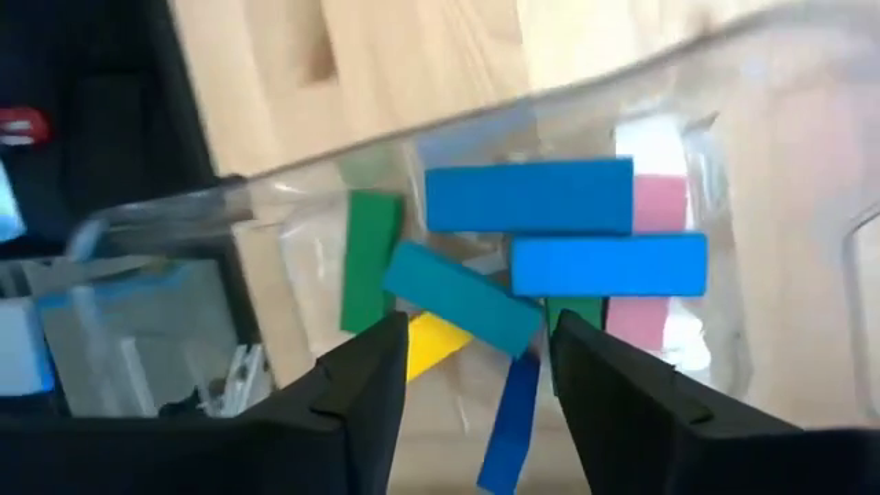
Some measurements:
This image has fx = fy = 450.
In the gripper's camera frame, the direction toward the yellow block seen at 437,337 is down.
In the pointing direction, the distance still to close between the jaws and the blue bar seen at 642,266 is 6.9 cm.
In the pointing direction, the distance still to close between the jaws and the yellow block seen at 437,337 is 9.7 cm.
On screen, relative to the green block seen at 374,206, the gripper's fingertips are lower.
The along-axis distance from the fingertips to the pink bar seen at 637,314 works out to 7.8 cm.
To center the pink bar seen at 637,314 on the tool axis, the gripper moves 7.5 cm to the right and 3.9 cm down.
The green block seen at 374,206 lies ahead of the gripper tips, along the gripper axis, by 12.1 cm.
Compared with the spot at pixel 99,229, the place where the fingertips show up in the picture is lower.
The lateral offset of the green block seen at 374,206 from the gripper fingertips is 4.5 cm to the left.
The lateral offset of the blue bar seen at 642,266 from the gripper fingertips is 7.0 cm to the right.
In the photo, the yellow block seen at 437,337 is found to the left of the gripper.
